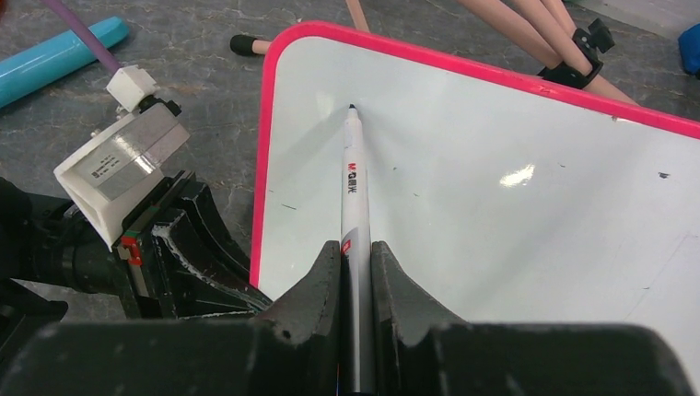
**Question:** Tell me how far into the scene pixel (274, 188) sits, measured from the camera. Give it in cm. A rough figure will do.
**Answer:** 23

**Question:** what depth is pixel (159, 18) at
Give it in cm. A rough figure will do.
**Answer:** 43

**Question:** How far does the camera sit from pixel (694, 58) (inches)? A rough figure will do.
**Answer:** 16

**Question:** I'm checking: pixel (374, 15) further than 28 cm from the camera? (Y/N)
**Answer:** Y

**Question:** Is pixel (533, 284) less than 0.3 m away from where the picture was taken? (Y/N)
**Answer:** Y

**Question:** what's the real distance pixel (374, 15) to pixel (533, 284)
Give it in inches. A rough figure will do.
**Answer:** 13

